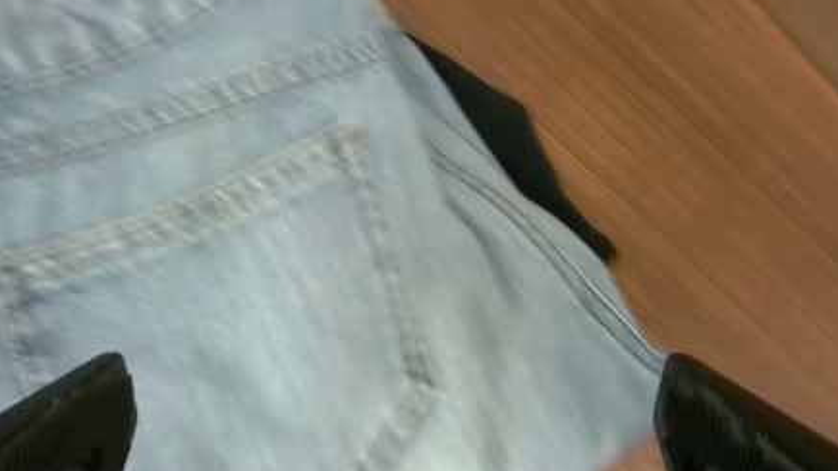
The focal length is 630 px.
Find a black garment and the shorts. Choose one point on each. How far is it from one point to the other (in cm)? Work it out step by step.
Black garment: at (506, 143), depth ≈ 33.9 cm
Shorts: at (209, 259), depth ≈ 27.7 cm
Gap in the image plane ≈ 15.1 cm
Depth gap = 33.9 − 27.7 = 6.2 cm
Total distance = √(gap in the image plane² + depth gap²) = √(15.1² + 6.2²) = 16.3 cm
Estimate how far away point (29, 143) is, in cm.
26.7
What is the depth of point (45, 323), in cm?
25.4
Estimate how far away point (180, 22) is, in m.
0.298
